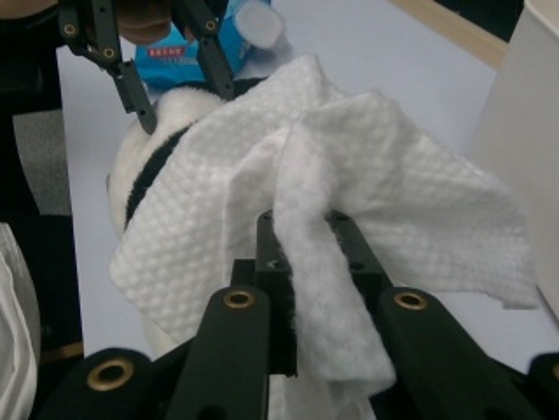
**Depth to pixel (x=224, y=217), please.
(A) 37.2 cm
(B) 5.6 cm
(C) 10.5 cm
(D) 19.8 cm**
C

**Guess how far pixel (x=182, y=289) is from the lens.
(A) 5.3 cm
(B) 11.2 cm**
B

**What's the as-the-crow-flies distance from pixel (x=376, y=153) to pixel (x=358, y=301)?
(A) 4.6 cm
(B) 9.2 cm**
A

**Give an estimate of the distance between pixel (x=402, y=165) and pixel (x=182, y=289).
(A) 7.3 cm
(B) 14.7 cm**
A

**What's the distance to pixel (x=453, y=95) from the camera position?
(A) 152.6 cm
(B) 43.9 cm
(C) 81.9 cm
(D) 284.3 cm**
B

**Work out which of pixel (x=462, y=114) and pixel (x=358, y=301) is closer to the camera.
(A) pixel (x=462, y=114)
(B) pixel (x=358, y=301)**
B

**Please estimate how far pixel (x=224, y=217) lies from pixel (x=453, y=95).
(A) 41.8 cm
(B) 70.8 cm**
A

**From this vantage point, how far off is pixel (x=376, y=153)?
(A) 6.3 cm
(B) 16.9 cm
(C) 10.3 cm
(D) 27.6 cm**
C

